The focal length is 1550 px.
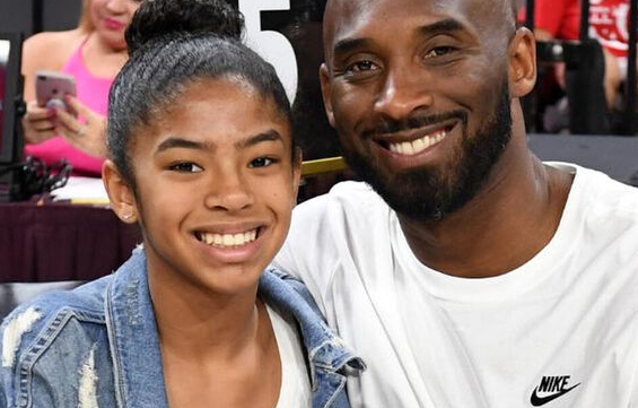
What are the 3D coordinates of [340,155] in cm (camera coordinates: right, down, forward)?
(4, -10, 307)

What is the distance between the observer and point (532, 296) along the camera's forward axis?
7.92 ft

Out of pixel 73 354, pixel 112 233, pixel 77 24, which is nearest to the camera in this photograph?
pixel 73 354

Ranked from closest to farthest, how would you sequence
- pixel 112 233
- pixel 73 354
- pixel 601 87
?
pixel 73 354 < pixel 112 233 < pixel 601 87

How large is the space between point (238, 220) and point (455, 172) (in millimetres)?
386

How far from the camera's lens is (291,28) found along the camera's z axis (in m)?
3.13

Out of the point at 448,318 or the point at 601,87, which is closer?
the point at 448,318

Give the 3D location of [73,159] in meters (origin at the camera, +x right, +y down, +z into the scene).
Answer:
(-0.82, -0.15, 5.20)

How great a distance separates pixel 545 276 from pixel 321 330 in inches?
14.3

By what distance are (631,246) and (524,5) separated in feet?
14.0

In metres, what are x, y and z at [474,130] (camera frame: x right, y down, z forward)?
(0.25, -0.12, 2.46)

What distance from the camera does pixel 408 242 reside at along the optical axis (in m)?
2.59

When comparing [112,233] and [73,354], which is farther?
[112,233]

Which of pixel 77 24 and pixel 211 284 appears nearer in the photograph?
pixel 211 284

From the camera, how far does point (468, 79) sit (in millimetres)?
2444

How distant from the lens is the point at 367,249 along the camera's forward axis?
2629 millimetres

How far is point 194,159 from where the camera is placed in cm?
228

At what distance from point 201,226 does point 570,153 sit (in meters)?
2.73

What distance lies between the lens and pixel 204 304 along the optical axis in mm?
2387

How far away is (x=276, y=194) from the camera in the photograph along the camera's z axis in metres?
2.31

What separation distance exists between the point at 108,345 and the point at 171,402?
0.44 feet

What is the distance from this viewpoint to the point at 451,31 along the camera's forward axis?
242 cm

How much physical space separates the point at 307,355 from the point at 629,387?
0.51 m
